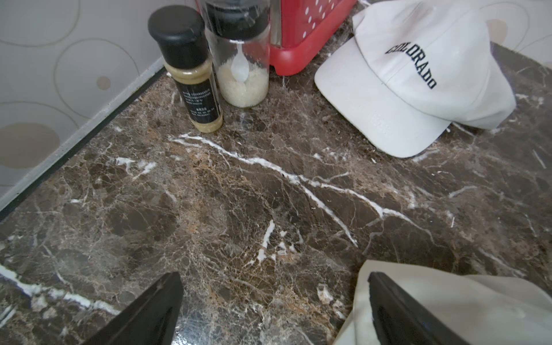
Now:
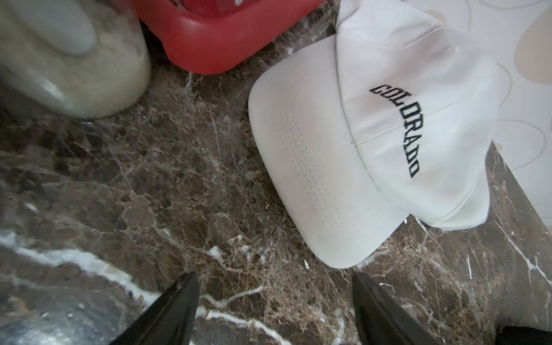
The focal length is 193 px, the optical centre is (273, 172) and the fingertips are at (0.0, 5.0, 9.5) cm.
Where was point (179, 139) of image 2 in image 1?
[286, 109]
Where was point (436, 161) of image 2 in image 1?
[449, 75]
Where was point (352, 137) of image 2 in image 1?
[381, 80]
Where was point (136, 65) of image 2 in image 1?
[266, 78]
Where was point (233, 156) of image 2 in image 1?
[313, 111]
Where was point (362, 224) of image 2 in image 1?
[405, 128]
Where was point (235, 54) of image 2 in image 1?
[305, 61]
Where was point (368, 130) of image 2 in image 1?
[389, 72]
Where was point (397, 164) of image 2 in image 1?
[417, 84]
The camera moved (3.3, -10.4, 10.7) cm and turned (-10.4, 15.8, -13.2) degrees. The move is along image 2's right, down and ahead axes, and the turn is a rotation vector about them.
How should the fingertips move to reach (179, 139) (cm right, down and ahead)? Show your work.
Same point in image 1: (286, 109)
Lens distortion: small
Without the rotation = (286, 109) rotated by (10.4, -15.8, 13.2) degrees = (251, 65)
Parallax in y = 65 - 139 = -74 px
Pixels from centre = 65 - 172 = -107 px
Depth = (focal length × move down - pixels from centre × move ahead) / parallax = (193 × (-10.4) - (-107) × 10.7) / (-74) = (-2007.2 - (-1144.9)) / (-74) = -862.3 / (-74) = 11.7 cm
Right of the camera ≈ -5.7 cm
Down from the camera ≈ -1.8 cm
Offset = (right, down, depth) - fingertips = (-5.7, -1.8, 11.7) - (0.0, 5.0, 9.5) = (-5.7, -6.8, 2.2) cm
Would closing now pinch that exact spot? no
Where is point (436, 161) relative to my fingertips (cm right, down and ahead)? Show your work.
Same point in image 1: (449, 75)
Lens distortion: small, but non-square pixels can throw off triangulation
Depth ≈ 15.7 cm
Right of the camera = (x - centre x) × depth / focal length = (436 - 273) × 15.7 / 193 = 13.3 cm
Down from the camera = (y - centre y) × depth / focal length = (161 - 172) × 15.7 / 193 = -0.9 cm
Offset = (right, down, depth) - fingertips = (13.3, -0.9, 15.7) - (0.0, 5.0, 9.5) = (13.3, -5.9, 6.2) cm
Would closing now pinch that exact spot? no
